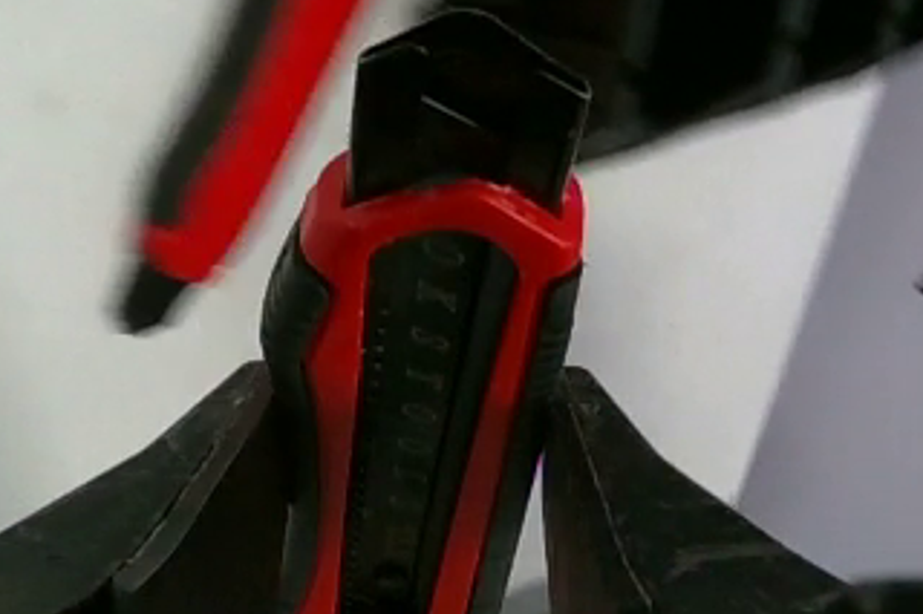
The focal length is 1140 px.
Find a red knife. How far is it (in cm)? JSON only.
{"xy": [422, 281], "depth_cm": 12.0}
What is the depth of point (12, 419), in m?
0.290
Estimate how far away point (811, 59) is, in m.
0.522
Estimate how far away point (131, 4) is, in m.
0.277
